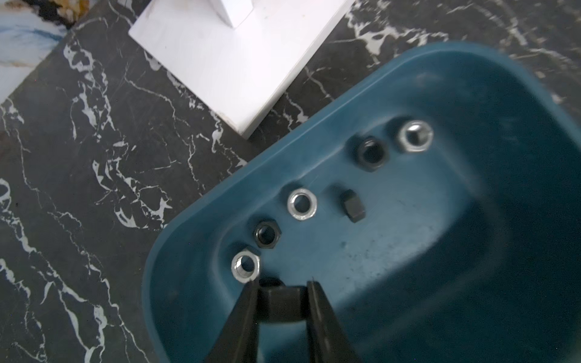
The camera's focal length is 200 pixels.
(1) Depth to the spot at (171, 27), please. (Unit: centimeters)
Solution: 18.7
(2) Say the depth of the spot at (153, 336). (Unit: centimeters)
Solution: 11.7
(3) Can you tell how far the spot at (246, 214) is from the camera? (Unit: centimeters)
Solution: 17.8
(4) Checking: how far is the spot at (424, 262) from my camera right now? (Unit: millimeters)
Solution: 159
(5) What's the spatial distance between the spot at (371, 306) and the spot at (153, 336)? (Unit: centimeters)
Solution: 15.2
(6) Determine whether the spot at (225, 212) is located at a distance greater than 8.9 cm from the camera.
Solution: yes
